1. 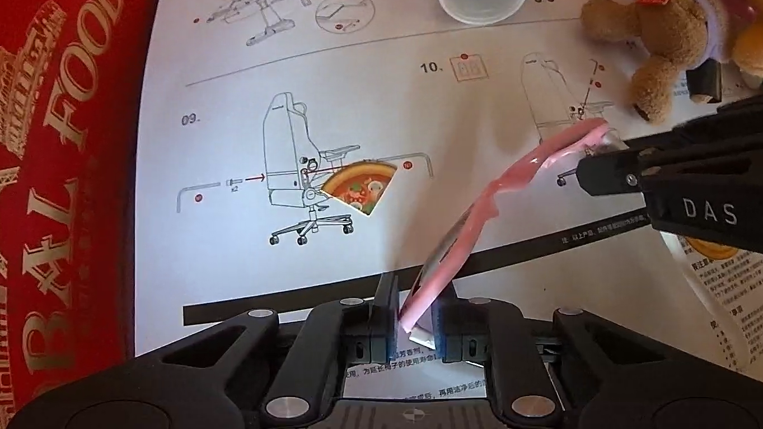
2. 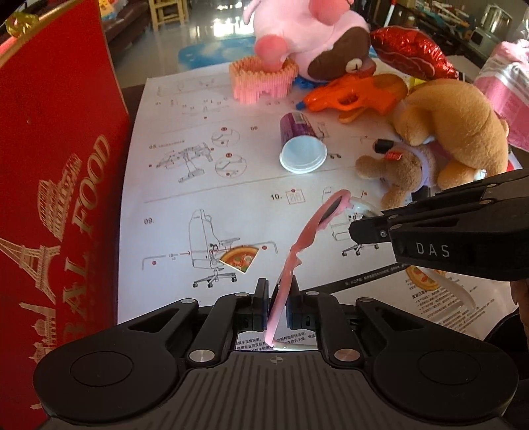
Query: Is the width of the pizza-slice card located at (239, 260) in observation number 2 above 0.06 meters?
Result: No.
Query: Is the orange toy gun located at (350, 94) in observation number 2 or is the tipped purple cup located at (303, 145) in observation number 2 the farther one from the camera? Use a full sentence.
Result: For the orange toy gun located at (350, 94) in observation number 2 versus the tipped purple cup located at (303, 145) in observation number 2, the deeper object is the orange toy gun.
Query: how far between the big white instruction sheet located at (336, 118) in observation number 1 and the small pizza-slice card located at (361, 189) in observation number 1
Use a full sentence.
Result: Taking depth into account, the big white instruction sheet located at (336, 118) in observation number 1 and the small pizza-slice card located at (361, 189) in observation number 1 are 0.042 meters apart.
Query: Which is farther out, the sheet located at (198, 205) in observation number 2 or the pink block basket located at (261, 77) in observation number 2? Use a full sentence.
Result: Between the pink block basket located at (261, 77) in observation number 2 and the sheet located at (198, 205) in observation number 2, the one that lies farther from the camera is the pink block basket.
